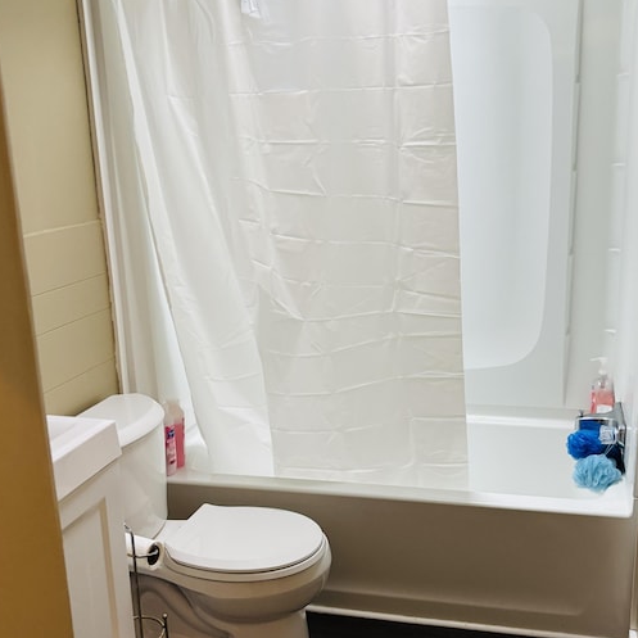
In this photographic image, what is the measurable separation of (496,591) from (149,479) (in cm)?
106

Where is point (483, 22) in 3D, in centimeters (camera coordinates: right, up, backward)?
(56, 101, -279)

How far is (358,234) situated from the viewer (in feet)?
7.66

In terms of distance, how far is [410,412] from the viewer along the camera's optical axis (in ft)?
7.86

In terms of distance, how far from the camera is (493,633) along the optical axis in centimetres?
239

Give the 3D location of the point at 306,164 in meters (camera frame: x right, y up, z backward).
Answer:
(-0.04, 0.43, -2.32)

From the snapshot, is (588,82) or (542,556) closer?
(542,556)

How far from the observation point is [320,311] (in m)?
2.39

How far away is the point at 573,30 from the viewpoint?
2.71m

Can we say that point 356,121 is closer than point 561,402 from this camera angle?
Yes

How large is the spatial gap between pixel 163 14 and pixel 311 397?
1181mm

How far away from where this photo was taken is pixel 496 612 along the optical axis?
7.88 feet

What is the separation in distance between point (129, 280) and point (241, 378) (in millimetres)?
484

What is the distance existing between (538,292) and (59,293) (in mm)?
1636

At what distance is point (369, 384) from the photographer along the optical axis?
2411 millimetres

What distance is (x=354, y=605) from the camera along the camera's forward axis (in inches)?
99.6

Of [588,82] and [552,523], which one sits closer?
[552,523]

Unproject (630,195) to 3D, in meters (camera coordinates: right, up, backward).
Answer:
(0.99, 0.39, -2.56)

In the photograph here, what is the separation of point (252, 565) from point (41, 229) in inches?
42.5

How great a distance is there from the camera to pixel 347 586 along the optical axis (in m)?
2.52

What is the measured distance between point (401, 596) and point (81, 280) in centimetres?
136
